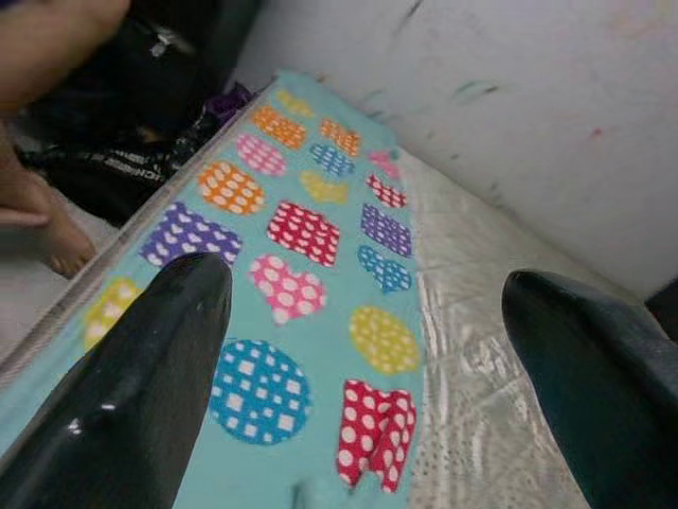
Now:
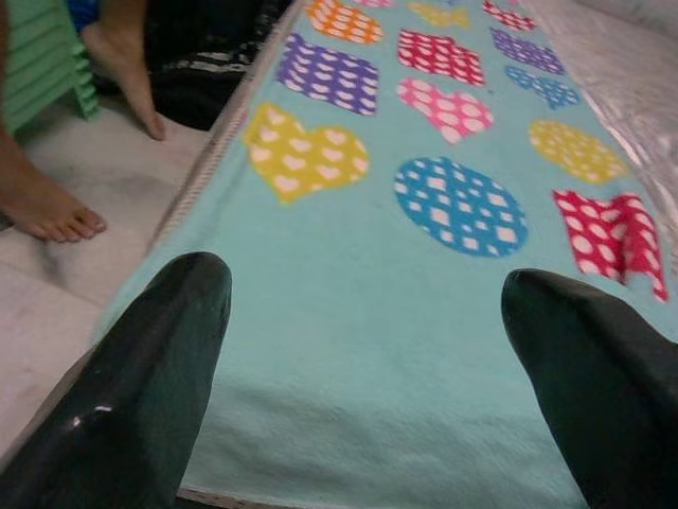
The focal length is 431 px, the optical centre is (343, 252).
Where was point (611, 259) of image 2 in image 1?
[368, 449]
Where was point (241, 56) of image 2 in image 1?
[154, 166]
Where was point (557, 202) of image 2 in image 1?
[345, 391]
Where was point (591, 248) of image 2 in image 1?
[355, 439]
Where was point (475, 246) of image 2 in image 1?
[253, 433]
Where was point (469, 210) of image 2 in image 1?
[264, 396]
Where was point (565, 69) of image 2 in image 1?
[412, 251]
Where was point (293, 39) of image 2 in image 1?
[175, 207]
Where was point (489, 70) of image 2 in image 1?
[344, 250]
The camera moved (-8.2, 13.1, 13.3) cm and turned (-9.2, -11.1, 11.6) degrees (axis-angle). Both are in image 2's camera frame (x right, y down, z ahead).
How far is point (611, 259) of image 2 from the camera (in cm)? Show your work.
Same point in image 1: (368, 449)
Lens distortion: small
Corrected for the turn = (368, 449) rotated by (9.2, 11.1, -11.6) degrees = (482, 359)
Disparity in x = 482 - 611 = -129 px
Pixels from centre = 482 - 343 = 139 px
Depth = (focal length * move right - pixels from centre * move ahead) / disparity = (431 * (-8.2) - 139 * 13.3) / (-129) = (-3534.2 - 1848.7) / (-129) = -5382.9 / (-129) = 41.7 cm
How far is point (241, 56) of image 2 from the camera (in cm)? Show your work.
Same point in image 1: (154, 166)
Lens distortion: small
Corrected for the turn = (154, 166) rotated by (9.2, 11.1, -11.6) degrees = (222, 131)
Disparity in y = 131 - 56 = 75 px
Pixels from centre = 131 - 252 = -121 px
Depth = (focal length * move down - pixels from centre * move ahead) / disparity = (431 * 13.1 - (-121) * 13.3) / 75 = (5646.1 - (-1609.3)) / 75 = 7255.4 / 75 = 96.7 cm
